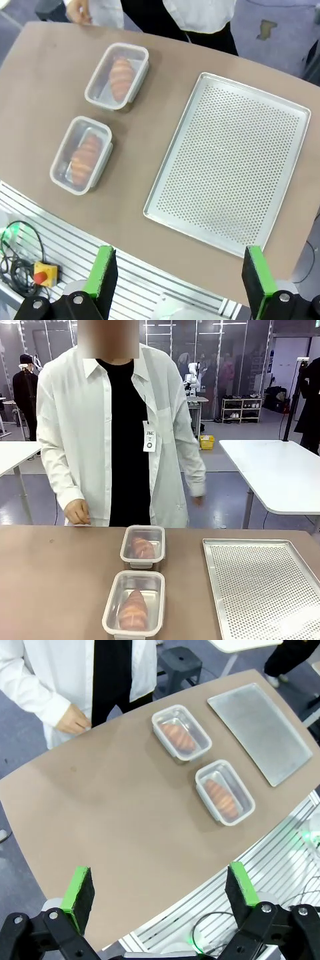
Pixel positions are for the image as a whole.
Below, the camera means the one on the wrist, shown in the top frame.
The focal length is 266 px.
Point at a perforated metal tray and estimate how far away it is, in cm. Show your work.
Position in the image: (229, 158)
Endpoints: (172, 140), (287, 188)
Apparent size = √((287 - 172)² + (188 - 140)²) = 125 px
Physical size ≈ 31.0 cm
Depth = focal length × physical size / apparent size = 266 × 31.0 / 125 = 66.0 cm
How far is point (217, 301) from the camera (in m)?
0.74
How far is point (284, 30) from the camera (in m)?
1.56
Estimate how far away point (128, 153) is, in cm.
68.9
